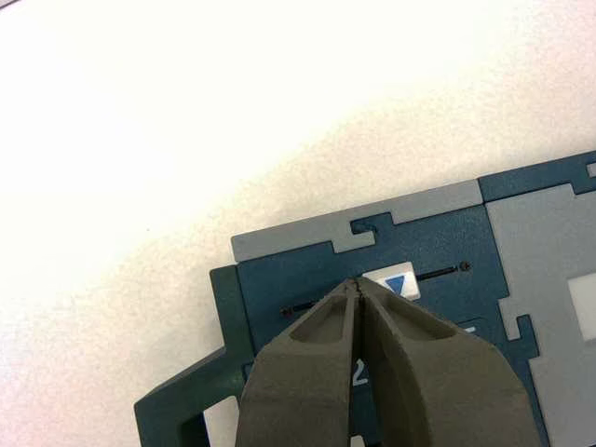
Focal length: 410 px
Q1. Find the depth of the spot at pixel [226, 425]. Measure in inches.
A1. It's about 9.0 inches away.

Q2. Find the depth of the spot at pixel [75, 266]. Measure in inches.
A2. It's about 9.6 inches away.

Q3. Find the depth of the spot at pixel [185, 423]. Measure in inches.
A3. It's about 6.0 inches away.

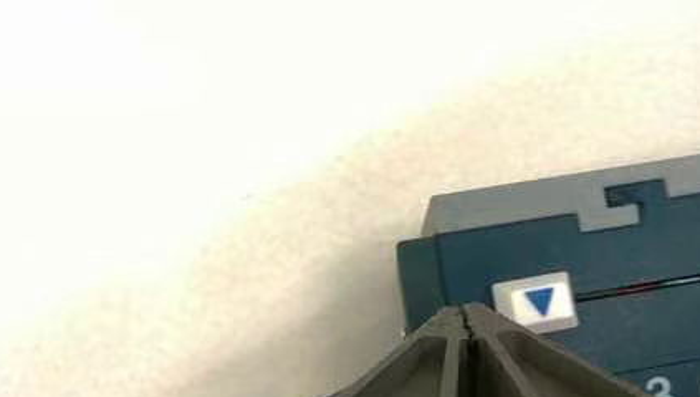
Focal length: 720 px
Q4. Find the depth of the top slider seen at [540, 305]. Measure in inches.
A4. It's about 6.9 inches away.

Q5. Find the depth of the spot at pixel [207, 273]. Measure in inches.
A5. It's about 10.8 inches away.

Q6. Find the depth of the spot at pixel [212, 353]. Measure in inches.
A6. It's about 10.6 inches away.

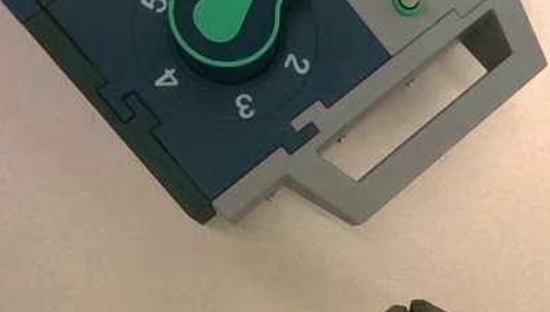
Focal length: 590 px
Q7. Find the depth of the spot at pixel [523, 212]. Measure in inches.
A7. It's about 13.2 inches away.

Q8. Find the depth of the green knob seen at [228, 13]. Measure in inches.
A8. It's about 9.2 inches away.

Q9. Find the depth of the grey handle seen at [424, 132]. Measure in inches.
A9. It's about 9.9 inches away.

